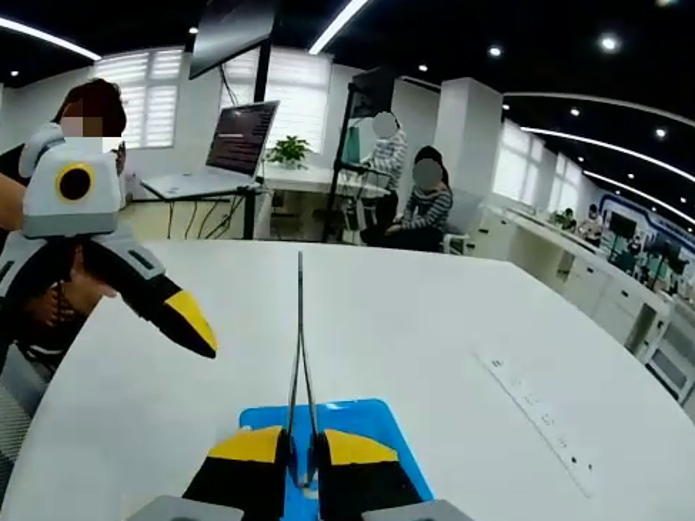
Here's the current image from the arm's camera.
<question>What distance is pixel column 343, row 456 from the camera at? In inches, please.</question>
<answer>about 3.2 inches</answer>
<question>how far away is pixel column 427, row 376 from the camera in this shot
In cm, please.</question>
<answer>about 35.3 centimeters</answer>
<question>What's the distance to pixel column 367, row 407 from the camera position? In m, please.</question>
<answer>about 0.228 meters</answer>
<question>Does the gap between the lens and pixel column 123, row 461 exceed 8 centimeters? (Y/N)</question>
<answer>Y</answer>
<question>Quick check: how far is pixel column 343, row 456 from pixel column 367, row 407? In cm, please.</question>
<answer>about 16.0 centimeters</answer>
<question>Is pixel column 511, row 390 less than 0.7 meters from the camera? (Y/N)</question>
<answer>Y</answer>
